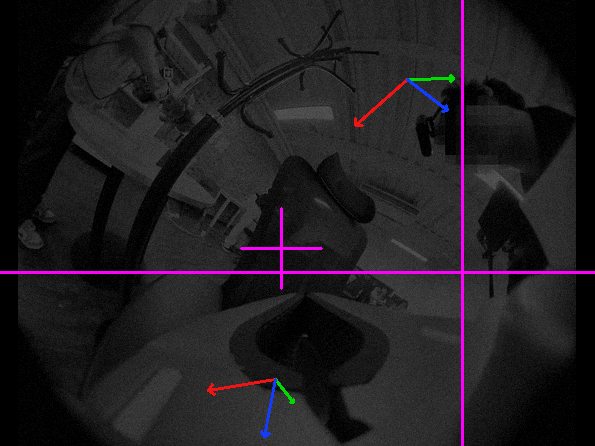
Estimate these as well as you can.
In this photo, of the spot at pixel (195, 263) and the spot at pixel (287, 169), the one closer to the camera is the spot at pixel (287, 169).
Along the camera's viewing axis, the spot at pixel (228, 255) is 6.2 feet out.
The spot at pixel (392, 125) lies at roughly 4.5 feet from the camera.
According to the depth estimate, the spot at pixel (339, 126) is 6.6 feet from the camera.
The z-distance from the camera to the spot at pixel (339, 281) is 1.6 feet.
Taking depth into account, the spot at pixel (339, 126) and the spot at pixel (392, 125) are 3.1 feet apart.
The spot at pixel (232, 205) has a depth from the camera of 10.0 feet.
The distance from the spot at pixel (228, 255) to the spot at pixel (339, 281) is 6.3 feet.
